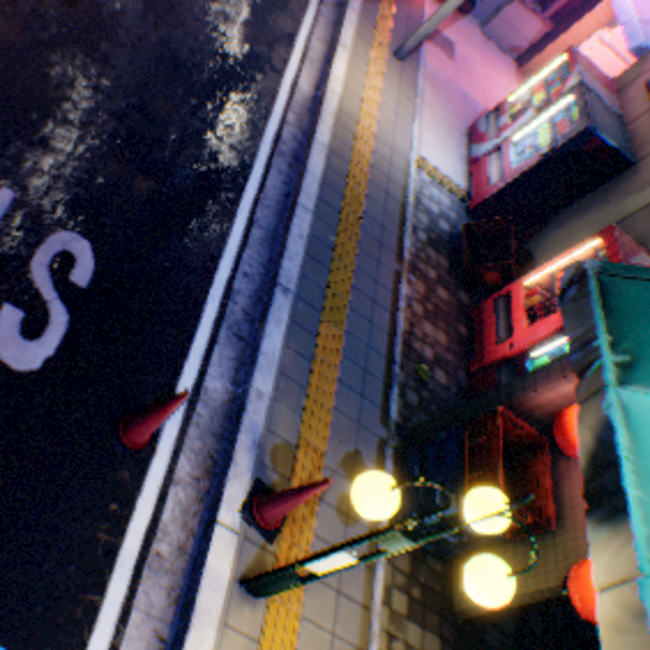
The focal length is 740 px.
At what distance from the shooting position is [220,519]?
6.02 metres

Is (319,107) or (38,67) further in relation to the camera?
(319,107)

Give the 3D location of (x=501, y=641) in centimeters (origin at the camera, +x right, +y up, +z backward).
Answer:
(157, -293, -763)

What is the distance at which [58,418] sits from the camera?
18.5 feet

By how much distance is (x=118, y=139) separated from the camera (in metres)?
7.52

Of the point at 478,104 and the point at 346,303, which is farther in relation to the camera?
the point at 478,104

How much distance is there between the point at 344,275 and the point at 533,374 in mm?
2428

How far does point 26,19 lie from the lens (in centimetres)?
739

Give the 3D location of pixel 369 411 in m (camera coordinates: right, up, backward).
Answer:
(0.40, -0.85, -7.87)

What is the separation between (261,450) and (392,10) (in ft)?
32.8

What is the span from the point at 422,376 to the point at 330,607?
308 cm

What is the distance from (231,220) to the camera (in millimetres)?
8141

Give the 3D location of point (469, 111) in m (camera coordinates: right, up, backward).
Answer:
(2.48, 3.87, -13.51)

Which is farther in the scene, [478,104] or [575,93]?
[478,104]

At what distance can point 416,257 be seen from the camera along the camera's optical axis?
997 centimetres

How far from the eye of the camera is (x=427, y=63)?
13406 millimetres

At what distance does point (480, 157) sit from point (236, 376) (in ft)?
22.0

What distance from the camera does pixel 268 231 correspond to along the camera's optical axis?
27.7ft

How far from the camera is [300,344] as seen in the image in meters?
7.63

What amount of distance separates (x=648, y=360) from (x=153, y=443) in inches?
148

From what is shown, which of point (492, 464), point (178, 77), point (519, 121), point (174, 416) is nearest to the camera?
point (174, 416)

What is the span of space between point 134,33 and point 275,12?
326cm

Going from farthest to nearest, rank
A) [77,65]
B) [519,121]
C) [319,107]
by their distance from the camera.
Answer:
[519,121], [319,107], [77,65]
